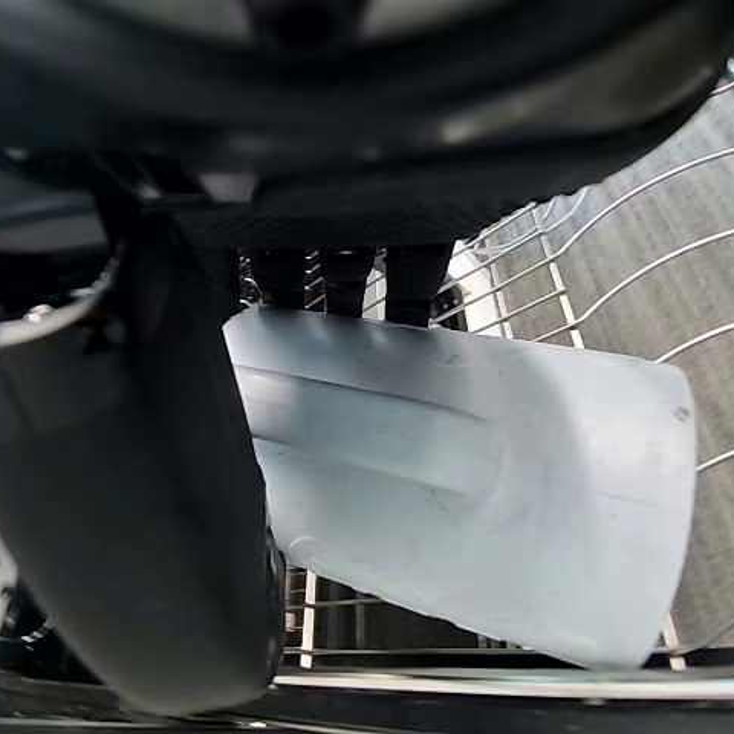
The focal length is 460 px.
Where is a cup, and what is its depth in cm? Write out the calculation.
Pixel: (473, 474)
Edge pixels: (431, 615), (472, 335)
Span in the image = √((472 − 431)² + (615 − 335)²) = 283 px
Physical span ≈ 6.5 cm
Depth = focal length × physical span ÷ span in the image = 460 × 6.5 ÷ 283 = 10.6 cm
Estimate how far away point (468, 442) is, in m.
0.102
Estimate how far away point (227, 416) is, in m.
0.061
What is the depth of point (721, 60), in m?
0.048
